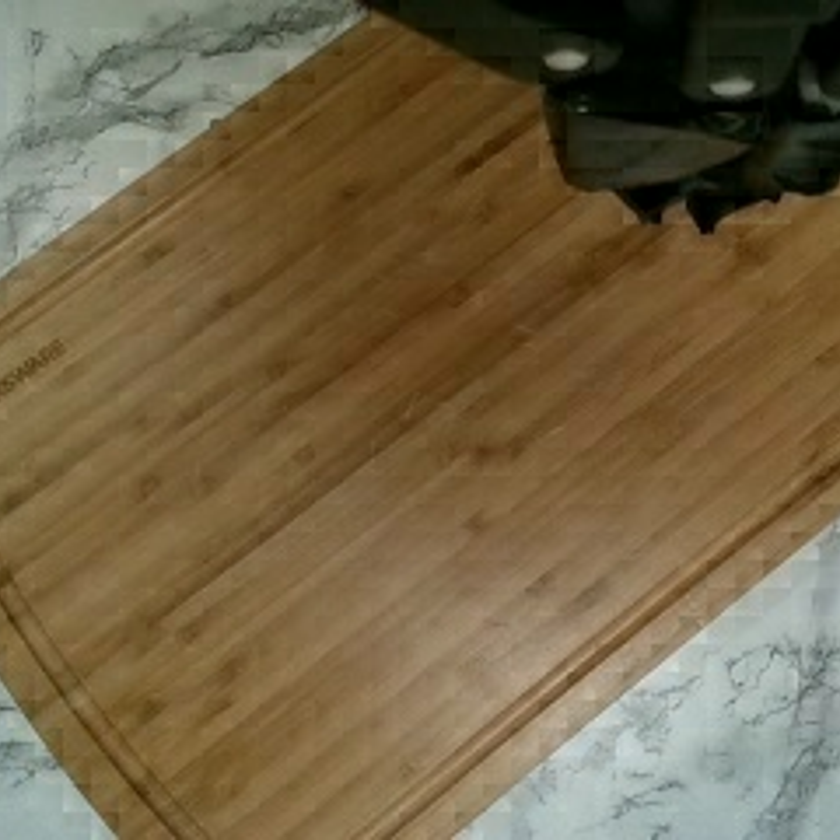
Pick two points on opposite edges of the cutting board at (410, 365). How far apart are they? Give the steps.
True span ≈ 29.6 cm
Endpoints: (228, 119), (642, 678)
Apparent span = √((642 - 228)² + (678 - 119)²) = 696 px
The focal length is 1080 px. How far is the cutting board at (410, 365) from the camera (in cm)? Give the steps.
Distance = focal length × true span / apparent span = 1080 × 29.6 / 696 = 45.9 cm
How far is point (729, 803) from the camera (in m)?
0.425
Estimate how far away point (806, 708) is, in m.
0.431
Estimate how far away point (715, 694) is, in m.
0.431
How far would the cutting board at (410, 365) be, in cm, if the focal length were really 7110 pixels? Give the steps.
Distance = focal length × true span / apparent span = 7110 × 29.6 / 696 = 302.4 cm
